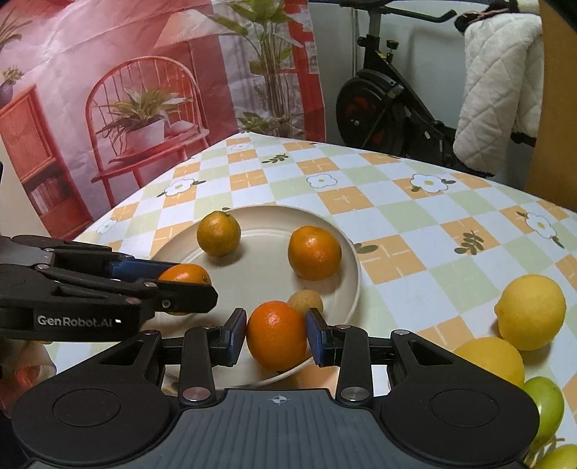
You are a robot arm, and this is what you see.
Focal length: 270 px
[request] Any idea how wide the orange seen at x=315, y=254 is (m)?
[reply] 0.043 meters.
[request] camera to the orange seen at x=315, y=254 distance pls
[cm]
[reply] 20.3 centimeters.
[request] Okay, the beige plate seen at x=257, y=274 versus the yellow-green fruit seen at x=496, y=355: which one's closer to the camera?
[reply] The yellow-green fruit.
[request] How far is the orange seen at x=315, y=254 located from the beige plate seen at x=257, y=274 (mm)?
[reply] 66 millimeters.
